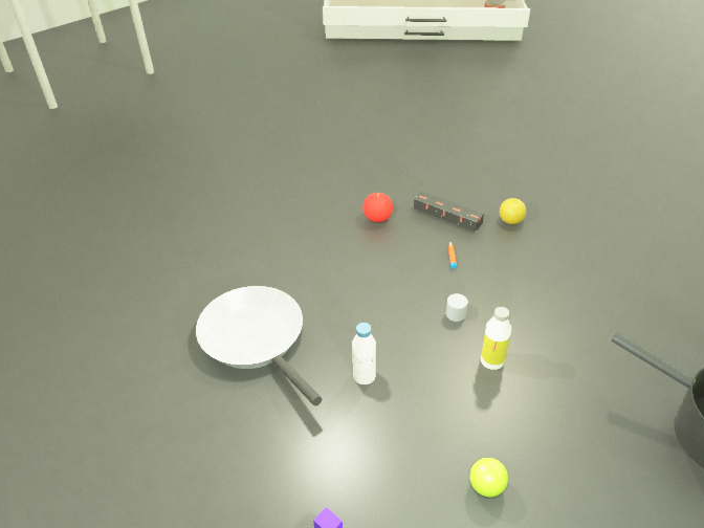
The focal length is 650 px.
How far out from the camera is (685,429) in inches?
49.38

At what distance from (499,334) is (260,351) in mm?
535

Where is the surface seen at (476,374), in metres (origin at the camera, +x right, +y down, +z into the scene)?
(0.274, 0.244, 1.424)

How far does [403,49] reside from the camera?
8.649ft

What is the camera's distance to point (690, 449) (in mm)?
1251

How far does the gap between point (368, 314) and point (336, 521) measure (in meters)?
0.541

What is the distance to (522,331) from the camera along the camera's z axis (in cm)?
151.2

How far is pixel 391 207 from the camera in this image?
1789 mm

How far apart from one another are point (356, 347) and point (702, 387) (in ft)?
2.389

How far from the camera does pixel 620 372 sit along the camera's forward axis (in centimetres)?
141.7

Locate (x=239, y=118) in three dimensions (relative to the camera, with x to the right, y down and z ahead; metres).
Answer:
(-0.386, -0.498, 2.251)

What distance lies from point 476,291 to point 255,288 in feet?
1.786

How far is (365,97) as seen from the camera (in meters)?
2.347

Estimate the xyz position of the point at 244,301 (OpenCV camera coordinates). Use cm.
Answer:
(-25.9, 9.0, 158.4)

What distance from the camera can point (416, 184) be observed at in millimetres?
1950

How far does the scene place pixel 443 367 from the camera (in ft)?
4.730
